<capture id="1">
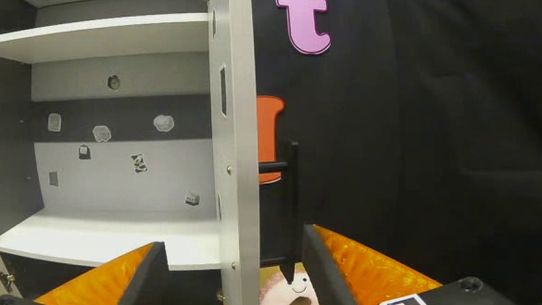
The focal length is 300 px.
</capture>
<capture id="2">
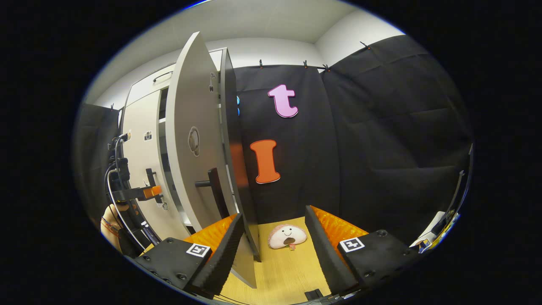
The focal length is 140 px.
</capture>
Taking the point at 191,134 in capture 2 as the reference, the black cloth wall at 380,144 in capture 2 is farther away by 39.9 centimetres.
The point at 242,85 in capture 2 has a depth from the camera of 74.0 centimetres.
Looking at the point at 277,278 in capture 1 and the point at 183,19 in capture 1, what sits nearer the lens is the point at 183,19 in capture 1.
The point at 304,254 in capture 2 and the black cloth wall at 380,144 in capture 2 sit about 75.6 centimetres from each other.
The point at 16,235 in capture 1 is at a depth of 39.4 centimetres.
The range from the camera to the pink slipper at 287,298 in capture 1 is 62.0 centimetres.
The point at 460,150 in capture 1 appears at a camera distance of 78.8 centimetres.
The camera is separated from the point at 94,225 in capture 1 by 52.4 centimetres.
